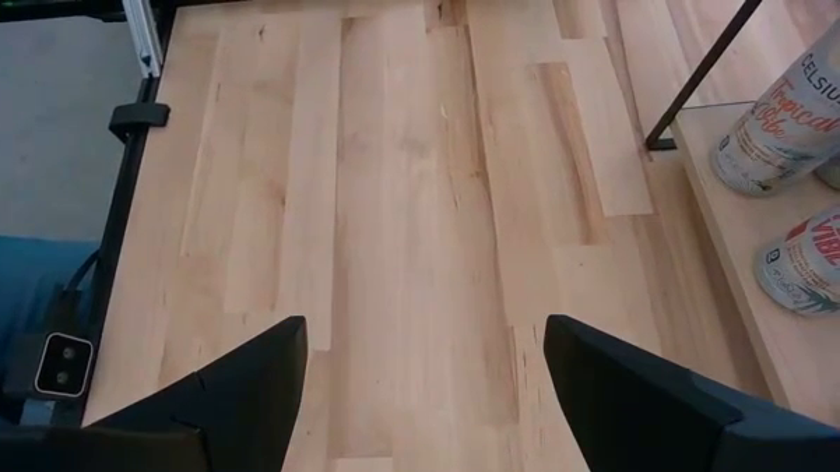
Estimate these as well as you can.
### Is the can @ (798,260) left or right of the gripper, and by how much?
9.3 in to the right.

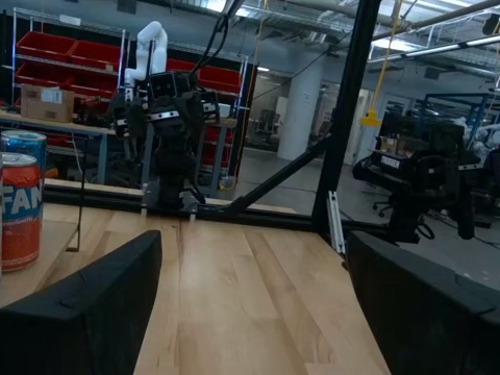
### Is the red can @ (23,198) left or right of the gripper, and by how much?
9.0 in to the left.

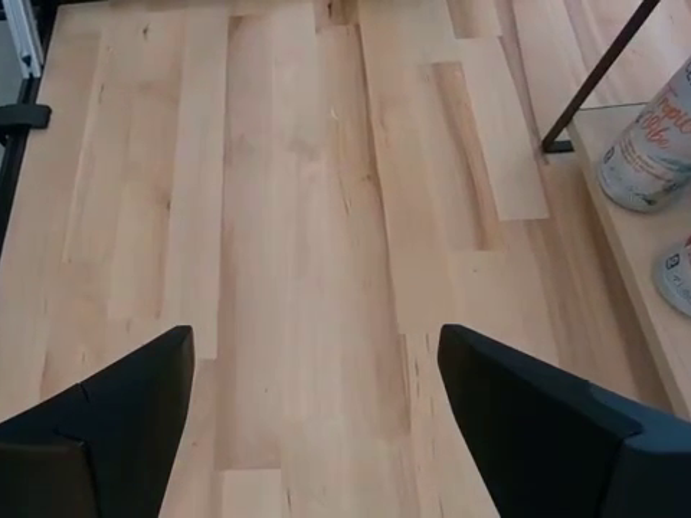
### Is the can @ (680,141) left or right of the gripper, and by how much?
9.3 in to the right.

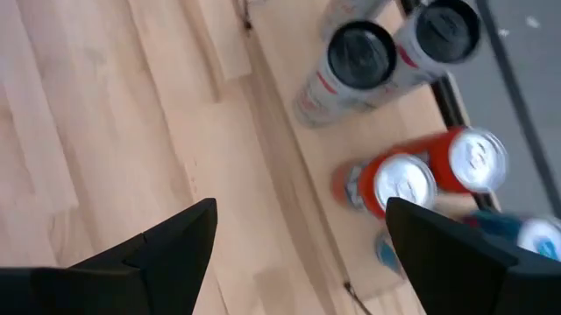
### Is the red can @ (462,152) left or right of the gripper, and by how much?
6.0 in to the right.

